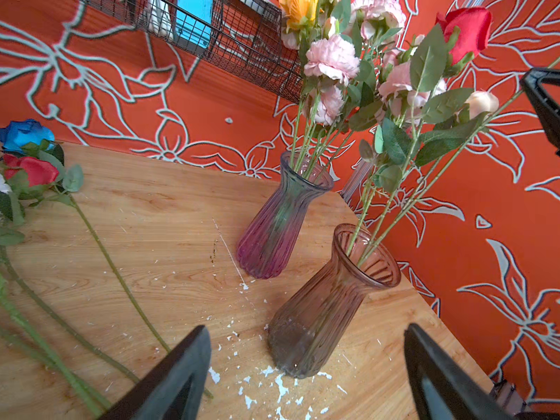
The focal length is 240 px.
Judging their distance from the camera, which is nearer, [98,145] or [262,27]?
[262,27]

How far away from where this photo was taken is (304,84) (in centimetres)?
37.0

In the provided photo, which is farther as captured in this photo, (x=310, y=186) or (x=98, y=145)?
(x=98, y=145)

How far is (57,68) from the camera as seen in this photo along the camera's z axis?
46.6 centimetres

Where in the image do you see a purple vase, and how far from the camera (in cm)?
(272, 232), 42.5 cm

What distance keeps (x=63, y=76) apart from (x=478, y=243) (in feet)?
3.43

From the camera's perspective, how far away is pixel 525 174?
557 mm

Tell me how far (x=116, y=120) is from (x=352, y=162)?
0.78 m

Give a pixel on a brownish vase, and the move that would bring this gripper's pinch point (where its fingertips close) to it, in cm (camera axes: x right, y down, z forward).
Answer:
(324, 312), offset (5.0, 7.7, 21.1)

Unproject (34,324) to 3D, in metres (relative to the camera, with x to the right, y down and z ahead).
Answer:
(-0.269, 0.118, 0.294)

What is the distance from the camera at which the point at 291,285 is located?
493 mm

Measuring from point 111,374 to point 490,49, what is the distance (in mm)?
1105

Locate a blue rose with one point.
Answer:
(23,134)

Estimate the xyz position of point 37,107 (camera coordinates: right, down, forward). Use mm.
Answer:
(-454, -181, 490)

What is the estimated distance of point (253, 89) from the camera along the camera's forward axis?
24.37 inches

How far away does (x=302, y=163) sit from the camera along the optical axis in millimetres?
418

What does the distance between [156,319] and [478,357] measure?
817 millimetres

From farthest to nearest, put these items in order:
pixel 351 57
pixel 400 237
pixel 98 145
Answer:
pixel 400 237
pixel 98 145
pixel 351 57

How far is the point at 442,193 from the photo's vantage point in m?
0.72

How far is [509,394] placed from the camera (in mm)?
527
